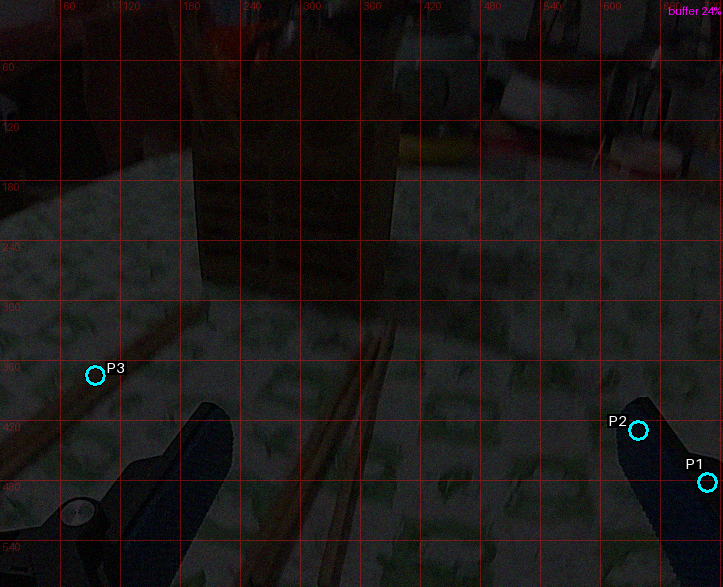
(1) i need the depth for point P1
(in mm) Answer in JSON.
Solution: {"value_mm": 68}
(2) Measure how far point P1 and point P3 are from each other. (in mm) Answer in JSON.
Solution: {"value_mm": 317}
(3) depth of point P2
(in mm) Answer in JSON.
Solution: {"value_mm": 94}
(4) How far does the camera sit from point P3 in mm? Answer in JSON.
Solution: {"value_mm": 289}
